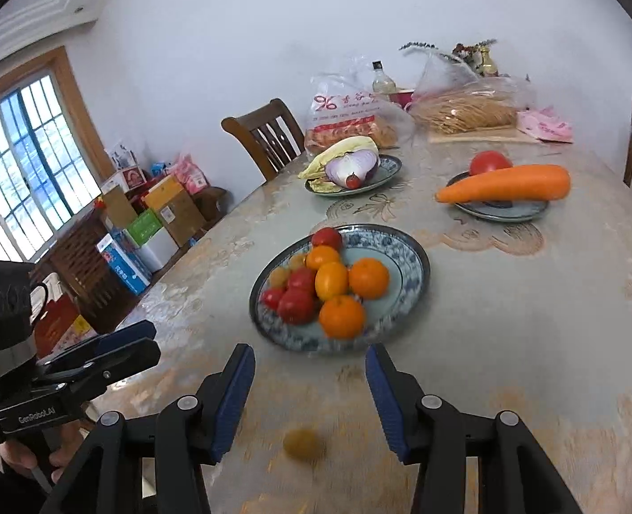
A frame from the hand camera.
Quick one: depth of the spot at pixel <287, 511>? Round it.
Roughly 5 inches from the viewpoint.
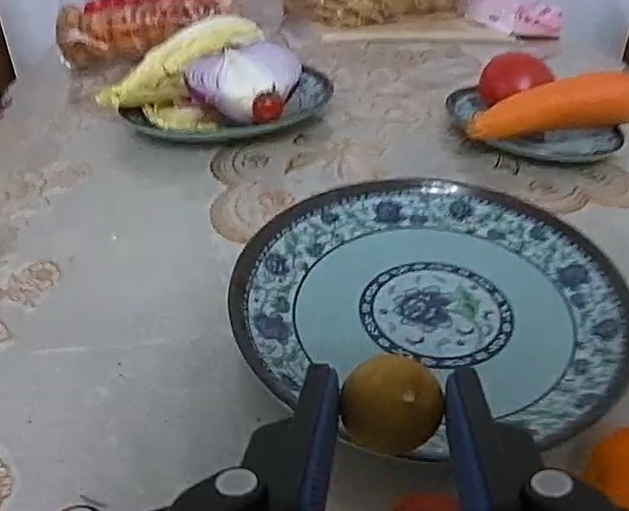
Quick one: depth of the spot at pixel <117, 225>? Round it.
Roughly 11 inches from the viewpoint.
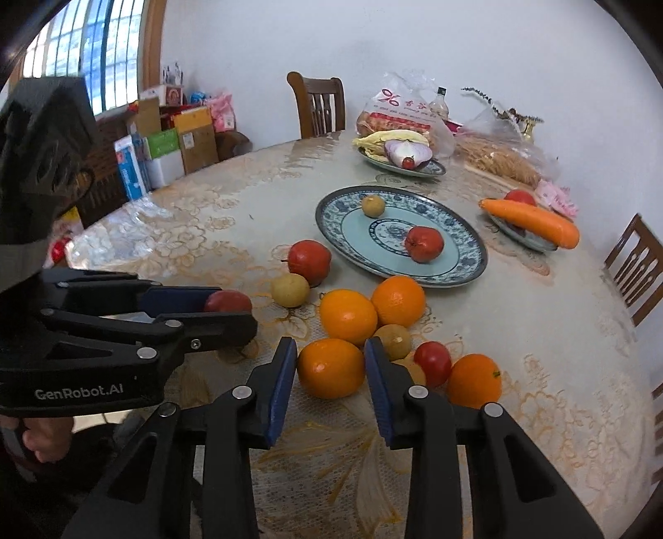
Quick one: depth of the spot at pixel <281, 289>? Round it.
Roughly 6 inches from the viewpoint.
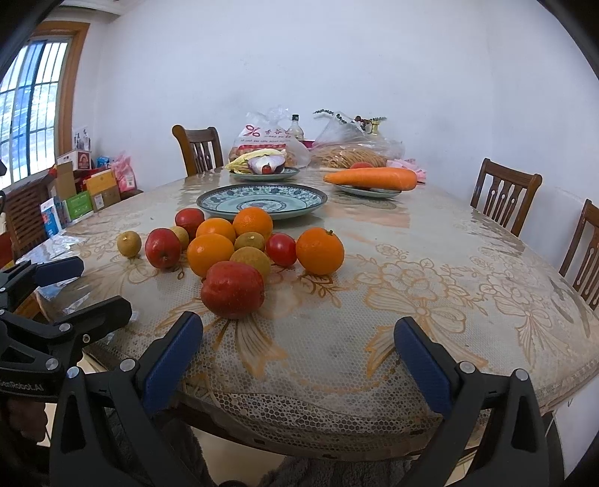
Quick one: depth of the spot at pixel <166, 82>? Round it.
Roughly 43 inches from the viewpoint.
